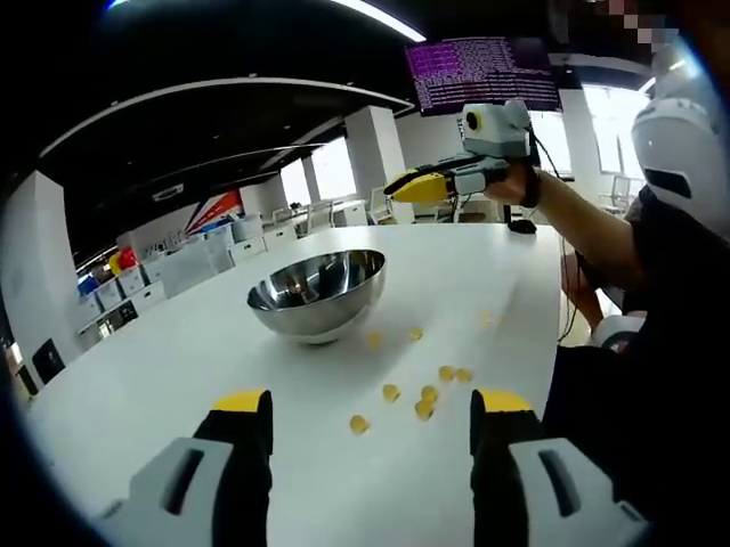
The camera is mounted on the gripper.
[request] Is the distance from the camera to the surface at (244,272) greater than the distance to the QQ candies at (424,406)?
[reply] Yes.
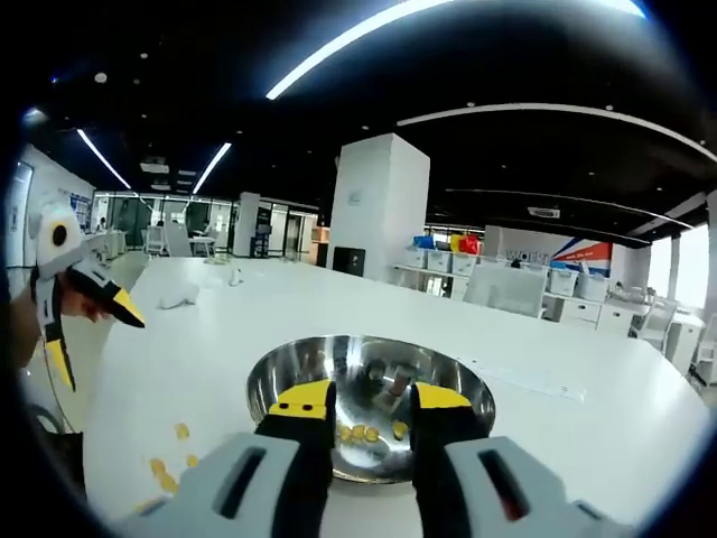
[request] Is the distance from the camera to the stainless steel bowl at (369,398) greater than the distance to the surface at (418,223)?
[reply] No.
